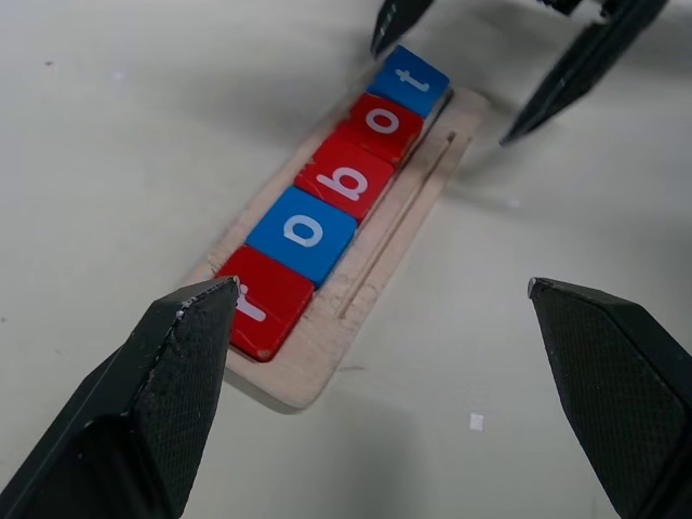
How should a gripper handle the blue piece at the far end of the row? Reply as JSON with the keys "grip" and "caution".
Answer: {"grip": "hold it lightly by its opposite edges", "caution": "avoid knocking the red piece next to it"}
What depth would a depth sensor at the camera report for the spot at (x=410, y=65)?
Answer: 20.3 cm
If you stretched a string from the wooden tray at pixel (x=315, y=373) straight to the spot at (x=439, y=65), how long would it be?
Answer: 16.7 cm
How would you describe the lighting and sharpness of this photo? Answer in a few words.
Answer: Dim, even light; slightly soft
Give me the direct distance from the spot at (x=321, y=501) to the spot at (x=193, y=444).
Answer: 6.2 cm
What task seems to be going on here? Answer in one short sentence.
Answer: Letter tiles are being lined up in a wooden holder to spell "robot".
